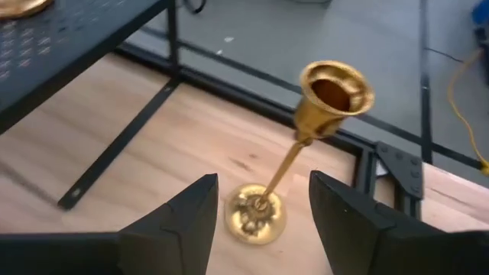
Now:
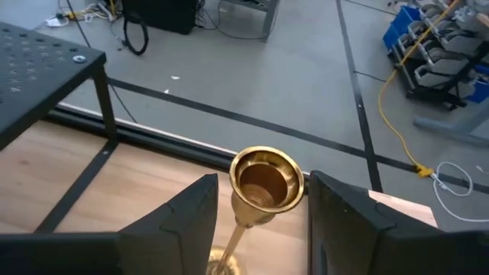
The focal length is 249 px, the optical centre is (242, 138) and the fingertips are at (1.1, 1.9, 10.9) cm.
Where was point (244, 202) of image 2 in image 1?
[314, 105]
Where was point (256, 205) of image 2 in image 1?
[325, 107]
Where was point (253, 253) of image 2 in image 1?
[293, 197]
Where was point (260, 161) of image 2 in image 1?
[328, 76]
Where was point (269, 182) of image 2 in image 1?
[331, 99]
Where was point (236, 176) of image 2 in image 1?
[309, 82]
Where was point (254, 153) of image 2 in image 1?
[322, 67]
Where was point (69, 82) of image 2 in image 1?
[144, 13]
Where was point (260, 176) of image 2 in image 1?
[323, 94]
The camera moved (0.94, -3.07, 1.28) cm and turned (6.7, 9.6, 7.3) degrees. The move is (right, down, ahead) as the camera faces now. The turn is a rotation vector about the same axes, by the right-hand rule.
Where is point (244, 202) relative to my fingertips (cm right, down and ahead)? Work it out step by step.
Same point in image 1: (314, 105)
Lens distortion: small
With the camera's turn undone = (314, 105) rotated by (-6.7, -9.6, -7.3) degrees = (267, 129)
Parallax in y = 129 - 202 = -73 px
Pixels from centre = 129 - 138 = -9 px
Depth = (focal length * move down - pixels from centre * move ahead) / parallax = (249 * (-3.07) - (-9) * 1.28) / (-73) = (-764.43 - (-11.52)) / (-73) = -752.91 / (-73) = 10.3 cm
Right of the camera = (x - centre x) * depth / focal length = (244 - 242) * 10.3 / 249 = 0.1 cm
Down from the camera = (y - centre y) * depth / focal length = (202 - 138) * 10.3 / 249 = 2.6 cm
Offset = (right, down, depth) - fingertips = (0.1, 2.6, 10.3) - (1.1, 1.9, 10.9) = (-1.0, 0.7, -0.6) cm
Is that point where the fingertips would close? yes
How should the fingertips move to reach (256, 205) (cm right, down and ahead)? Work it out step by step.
Same point in image 1: (325, 107)
Lens distortion: small
With the camera's turn undone = (325, 107) rotated by (-6.7, -9.6, -7.3) degrees = (278, 130)
Parallax in y = 130 - 205 = -75 px
Pixels from centre = 130 - 138 = -8 px
Depth = (focal length * move down - pixels from centre * move ahead) / parallax = (249 * (-3.07) - (-8) * 1.28) / (-75) = (-764.43 - (-10.24)) / (-75) = -754.19 / (-75) = 10.1 cm
Right of the camera = (x - centre x) * depth / focal length = (256 - 242) * 10.1 / 249 = 0.6 cm
Down from the camera = (y - centre y) * depth / focal length = (205 - 138) * 10.1 / 249 = 2.7 cm
Offset = (right, down, depth) - fingertips = (0.6, 2.7, 10.1) - (1.1, 1.9, 10.9) = (-0.5, 0.8, -0.8) cm
Is that point where the fingertips would close? yes
